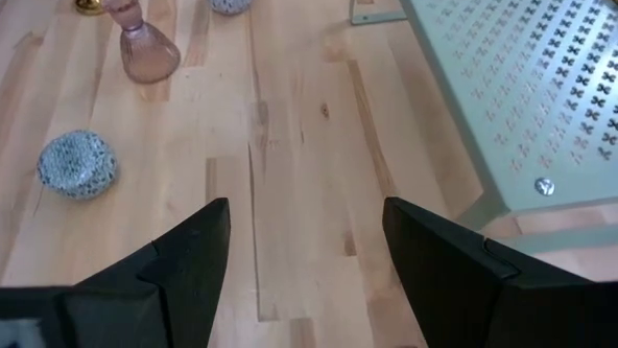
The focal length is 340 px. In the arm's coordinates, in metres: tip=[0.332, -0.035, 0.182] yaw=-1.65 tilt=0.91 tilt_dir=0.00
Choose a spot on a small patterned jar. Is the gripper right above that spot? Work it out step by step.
Small patterned jar: at (76, 161)
Spot straight below the gripper: (319, 305)
Gap right in the picture ≈ -0.212 m
Gap up in the picture ≈ 0.116 m
Picture right, in the arm's axes = (cos(yaw), sin(yaw)) = (cos(-1.65), sin(-1.65)) = (-0.079, -0.997)
Picture up, in the arm's axes = (-sin(yaw), cos(yaw)) = (0.997, -0.079)
Move = gap right × picture right + gap up × picture up = -0.212 × (-0.079, -0.997) + 0.116 × (0.997, -0.079) = (0.132, 0.202) m
New position = tip + move = (0.332, -0.035) + (0.132, 0.202) = (0.464, 0.167) m
Distance to move = √(0.132² + 0.202²) = 0.241 m
Lined up (within 0.02 m)? 0.241 ≥ 0.02, so no
